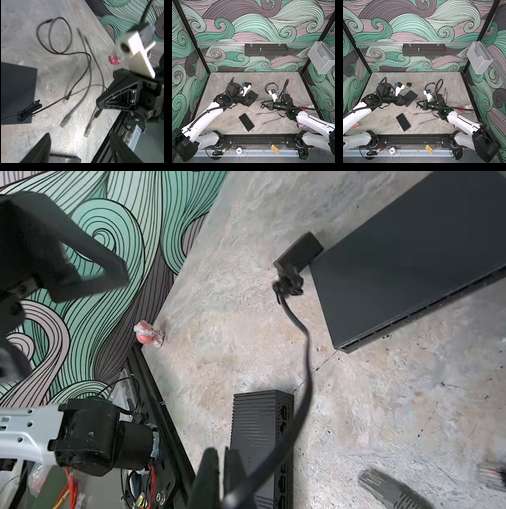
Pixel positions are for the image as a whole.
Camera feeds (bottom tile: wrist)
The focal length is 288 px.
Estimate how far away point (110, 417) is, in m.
0.419
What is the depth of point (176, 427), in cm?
45.4
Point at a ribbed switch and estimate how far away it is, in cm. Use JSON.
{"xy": [258, 423], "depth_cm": 29.6}
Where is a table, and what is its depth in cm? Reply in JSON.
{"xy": [419, 423], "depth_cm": 21.2}
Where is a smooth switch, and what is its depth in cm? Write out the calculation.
Location: (433, 246)
Edge pixels: (403, 193), (454, 300)
Span in pixels = sqrt((454 - 403)^2 + (300 - 193)^2) = 119 px
Actual span: about 10.2 cm
Depth = focal length * actual span / span in pixels = 288 * 10.2 / 119 = 24.7 cm
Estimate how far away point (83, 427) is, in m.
0.387
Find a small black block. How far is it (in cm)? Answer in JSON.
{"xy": [299, 252], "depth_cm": 32.7}
